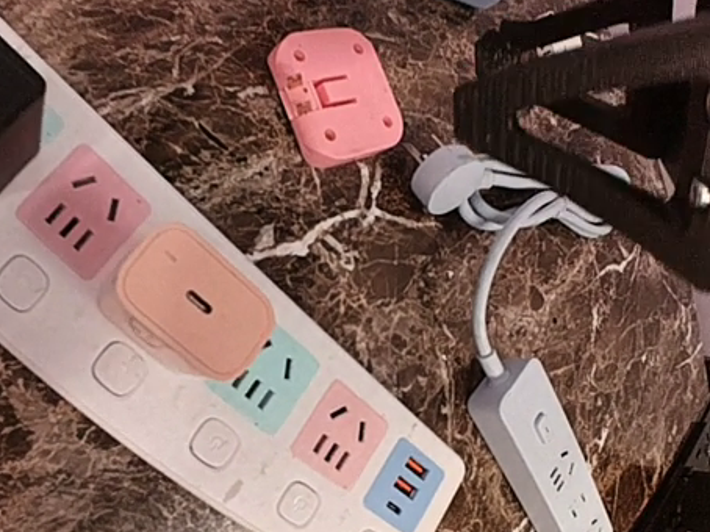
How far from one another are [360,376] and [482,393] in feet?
0.325

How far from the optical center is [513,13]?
373mm

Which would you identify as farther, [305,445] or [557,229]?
[557,229]

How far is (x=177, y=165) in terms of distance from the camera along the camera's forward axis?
0.684ft

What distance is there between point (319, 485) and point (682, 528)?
1.435 ft

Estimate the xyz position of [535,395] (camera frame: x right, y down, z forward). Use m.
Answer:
(0.100, 0.069, 0.277)

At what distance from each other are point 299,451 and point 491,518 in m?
0.163

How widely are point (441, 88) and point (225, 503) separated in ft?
0.827

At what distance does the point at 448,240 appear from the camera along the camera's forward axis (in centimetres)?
29.1

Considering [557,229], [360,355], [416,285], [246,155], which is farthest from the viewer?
[557,229]

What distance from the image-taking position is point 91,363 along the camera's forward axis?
0.151 metres

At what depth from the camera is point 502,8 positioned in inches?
14.34

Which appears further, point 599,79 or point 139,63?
point 139,63

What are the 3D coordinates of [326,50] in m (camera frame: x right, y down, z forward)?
(-0.013, -0.102, 0.240)

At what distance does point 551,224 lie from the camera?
0.353 m

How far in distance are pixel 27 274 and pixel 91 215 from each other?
0.028 metres

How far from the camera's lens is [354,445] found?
0.666ft

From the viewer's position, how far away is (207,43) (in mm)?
223

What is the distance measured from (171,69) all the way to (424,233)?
5.91 inches

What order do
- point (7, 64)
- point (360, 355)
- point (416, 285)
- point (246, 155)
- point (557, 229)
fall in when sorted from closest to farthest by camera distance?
point (7, 64)
point (246, 155)
point (360, 355)
point (416, 285)
point (557, 229)

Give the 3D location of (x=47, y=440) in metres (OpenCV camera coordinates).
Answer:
(-0.110, 0.062, 0.164)

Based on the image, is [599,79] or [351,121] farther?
[351,121]

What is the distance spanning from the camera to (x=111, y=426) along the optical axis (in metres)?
0.153
